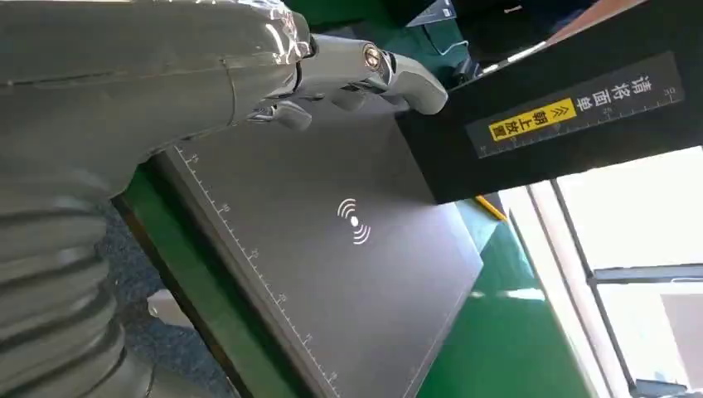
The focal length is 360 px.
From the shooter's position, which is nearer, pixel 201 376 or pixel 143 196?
pixel 143 196

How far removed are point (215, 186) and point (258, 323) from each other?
0.132 m

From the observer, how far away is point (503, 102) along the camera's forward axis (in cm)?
44.1

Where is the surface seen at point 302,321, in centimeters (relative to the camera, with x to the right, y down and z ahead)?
(-5.3, 11.5, 33.7)

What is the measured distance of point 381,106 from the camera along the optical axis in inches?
20.45

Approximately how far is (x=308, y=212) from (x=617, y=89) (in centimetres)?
35.6

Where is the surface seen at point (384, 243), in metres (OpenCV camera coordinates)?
(0.033, 0.053, 0.447)

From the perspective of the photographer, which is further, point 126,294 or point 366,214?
point 126,294

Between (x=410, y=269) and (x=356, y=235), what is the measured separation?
0.340 ft

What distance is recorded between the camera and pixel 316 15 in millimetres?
468

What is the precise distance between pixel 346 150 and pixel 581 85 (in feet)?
0.903

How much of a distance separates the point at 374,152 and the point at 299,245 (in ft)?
0.598

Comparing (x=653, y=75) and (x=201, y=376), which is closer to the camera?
(x=653, y=75)

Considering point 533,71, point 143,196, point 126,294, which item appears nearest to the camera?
point 143,196

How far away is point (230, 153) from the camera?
1.079 feet

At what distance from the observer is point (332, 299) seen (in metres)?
0.369

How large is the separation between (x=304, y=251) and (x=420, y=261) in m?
0.192

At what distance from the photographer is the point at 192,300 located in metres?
0.312

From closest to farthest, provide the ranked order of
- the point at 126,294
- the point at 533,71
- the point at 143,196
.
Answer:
the point at 143,196, the point at 533,71, the point at 126,294

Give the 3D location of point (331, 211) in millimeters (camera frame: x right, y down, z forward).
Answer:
(-29, 12, 398)

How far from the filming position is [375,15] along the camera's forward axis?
582 millimetres

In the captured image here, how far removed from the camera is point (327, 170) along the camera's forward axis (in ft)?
1.344

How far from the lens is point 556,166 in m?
0.443
